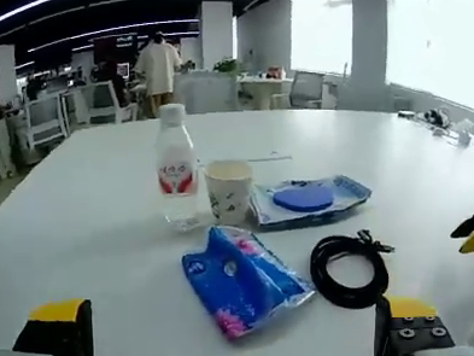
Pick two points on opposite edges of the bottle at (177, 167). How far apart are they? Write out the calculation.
True size ≈ 5.0 cm
Endpoints: (157, 170), (196, 165)
Size in pixels = sqrt((196 - 157)^2 + (170 - 165)^2) = 39 px
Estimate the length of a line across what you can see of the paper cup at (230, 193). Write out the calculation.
True size ≈ 5.6 cm
Endpoints: (209, 193), (250, 193)
Size in pixels = 250 - 209 = 41 px
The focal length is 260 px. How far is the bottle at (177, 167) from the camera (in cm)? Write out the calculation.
Depth = focal length * true size / size in pixels = 260 * 5.0 / 39 = 33.3 cm
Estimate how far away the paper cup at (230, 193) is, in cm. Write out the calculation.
Depth = focal length * true size / size in pixels = 260 * 5.6 / 41 = 35.5 cm
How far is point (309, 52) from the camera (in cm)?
370.4
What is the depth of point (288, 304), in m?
0.214
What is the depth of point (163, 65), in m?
2.477
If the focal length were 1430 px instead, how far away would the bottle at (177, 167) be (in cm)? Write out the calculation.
Depth = focal length * true size / size in pixels = 1430 * 5.0 / 39 = 183.3 cm
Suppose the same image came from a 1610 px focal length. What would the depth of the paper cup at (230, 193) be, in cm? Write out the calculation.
Depth = focal length * true size / size in pixels = 1610 * 5.6 / 41 = 219.9 cm
